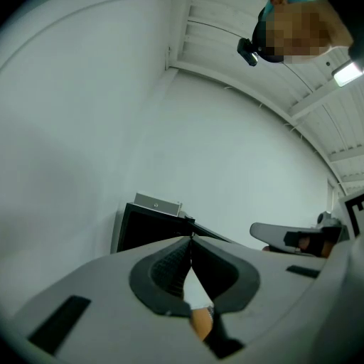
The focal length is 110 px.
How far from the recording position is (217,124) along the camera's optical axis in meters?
1.10

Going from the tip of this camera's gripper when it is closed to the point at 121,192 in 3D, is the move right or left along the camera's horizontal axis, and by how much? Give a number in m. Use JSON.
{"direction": "left", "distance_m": 0.530}

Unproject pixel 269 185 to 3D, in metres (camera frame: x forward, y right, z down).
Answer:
(1.072, 1.064, 0.040)

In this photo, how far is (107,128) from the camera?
636 mm

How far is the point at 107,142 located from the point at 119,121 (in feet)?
0.65

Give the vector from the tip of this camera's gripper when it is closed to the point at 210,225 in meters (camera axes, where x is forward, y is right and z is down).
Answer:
(0.842, 0.255, 0.356)

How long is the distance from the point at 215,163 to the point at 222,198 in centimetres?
35.4

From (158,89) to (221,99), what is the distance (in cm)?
81.7

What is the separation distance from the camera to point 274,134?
118.3 cm

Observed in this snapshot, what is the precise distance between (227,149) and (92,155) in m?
1.18

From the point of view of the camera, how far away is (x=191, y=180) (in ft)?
3.22

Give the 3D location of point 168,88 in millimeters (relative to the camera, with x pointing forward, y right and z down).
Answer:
(1091, -188, -1173)

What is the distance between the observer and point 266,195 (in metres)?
1.05

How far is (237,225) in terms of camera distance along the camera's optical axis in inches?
38.42

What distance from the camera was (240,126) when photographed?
1.14m

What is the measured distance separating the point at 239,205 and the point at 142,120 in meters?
1.31

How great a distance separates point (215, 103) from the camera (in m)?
1.14

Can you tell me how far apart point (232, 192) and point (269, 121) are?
1.33 meters

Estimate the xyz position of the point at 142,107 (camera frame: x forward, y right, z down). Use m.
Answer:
(0.969, -0.423, -0.781)

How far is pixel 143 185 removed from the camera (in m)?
0.92

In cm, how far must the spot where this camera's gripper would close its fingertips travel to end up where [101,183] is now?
89.2

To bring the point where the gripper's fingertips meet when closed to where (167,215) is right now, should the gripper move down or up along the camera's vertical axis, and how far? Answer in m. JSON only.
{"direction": "down", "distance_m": 0.126}
